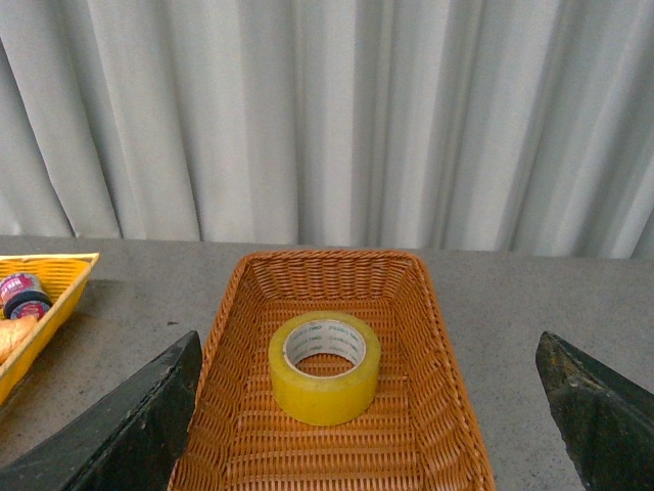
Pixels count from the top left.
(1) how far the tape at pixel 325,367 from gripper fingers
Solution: The tape at pixel 325,367 is 0.370 metres away.
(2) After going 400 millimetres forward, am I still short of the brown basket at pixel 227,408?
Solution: nope
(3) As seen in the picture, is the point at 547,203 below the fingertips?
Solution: Nope.
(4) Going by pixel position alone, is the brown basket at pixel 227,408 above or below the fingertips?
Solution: The brown basket at pixel 227,408 appears below the fingertips in the frame.
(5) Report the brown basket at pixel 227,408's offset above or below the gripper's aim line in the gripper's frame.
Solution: Move 0.257 metres down.
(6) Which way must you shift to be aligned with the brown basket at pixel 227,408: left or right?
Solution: I'm going with left.
